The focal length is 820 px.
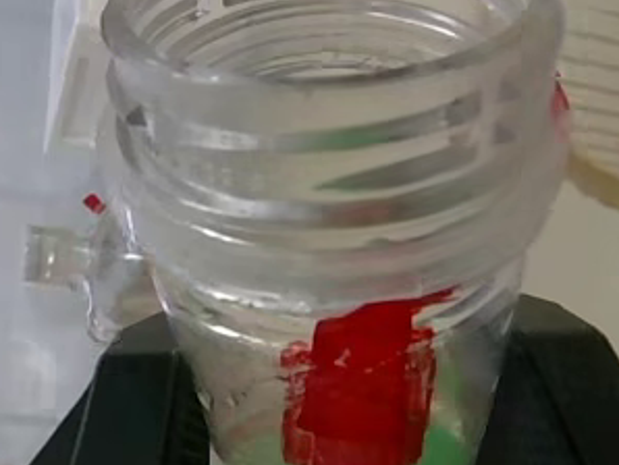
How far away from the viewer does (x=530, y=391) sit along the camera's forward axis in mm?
74

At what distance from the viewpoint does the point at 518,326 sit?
80 mm

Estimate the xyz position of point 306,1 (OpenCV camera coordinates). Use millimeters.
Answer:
(0, -22, 80)

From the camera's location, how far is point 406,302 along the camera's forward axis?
0.06 metres

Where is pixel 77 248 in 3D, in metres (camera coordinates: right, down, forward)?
(-0.120, 0.008, 0.415)

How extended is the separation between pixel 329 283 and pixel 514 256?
18 mm

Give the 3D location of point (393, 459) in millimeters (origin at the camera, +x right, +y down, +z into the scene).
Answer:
(7, 20, 73)

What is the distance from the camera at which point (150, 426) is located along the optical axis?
0.07m

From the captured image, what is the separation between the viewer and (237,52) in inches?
3.13

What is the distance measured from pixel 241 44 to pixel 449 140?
2.8 centimetres

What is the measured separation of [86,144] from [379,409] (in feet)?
1.79

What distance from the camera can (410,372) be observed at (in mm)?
68

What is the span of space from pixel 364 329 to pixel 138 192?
21 mm

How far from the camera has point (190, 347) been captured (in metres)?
0.07

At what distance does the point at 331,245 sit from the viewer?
6.1cm

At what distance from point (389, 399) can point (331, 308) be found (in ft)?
0.03

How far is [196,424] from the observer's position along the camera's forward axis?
0.256ft
